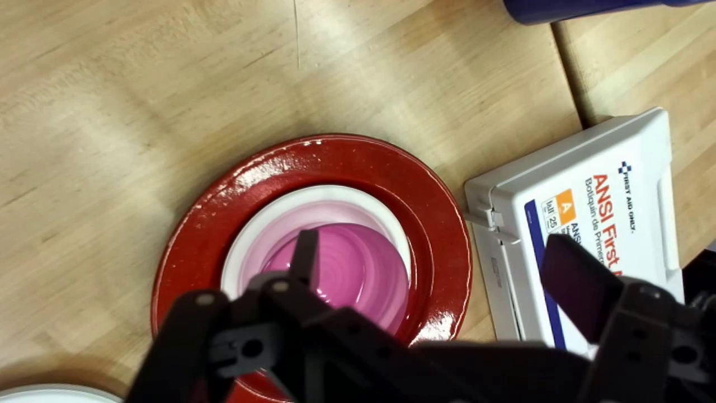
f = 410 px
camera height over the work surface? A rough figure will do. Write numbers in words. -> Thirty-one centimetres.
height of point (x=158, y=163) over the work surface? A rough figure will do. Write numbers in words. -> Zero centimetres.
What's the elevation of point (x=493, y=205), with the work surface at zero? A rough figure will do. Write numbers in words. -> Four centimetres.
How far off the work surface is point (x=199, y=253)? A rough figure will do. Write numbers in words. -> Two centimetres.
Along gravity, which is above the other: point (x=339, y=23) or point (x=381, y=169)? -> Point (x=381, y=169).
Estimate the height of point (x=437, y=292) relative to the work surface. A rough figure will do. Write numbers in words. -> Two centimetres.
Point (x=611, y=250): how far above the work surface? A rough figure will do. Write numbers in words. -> Seven centimetres.
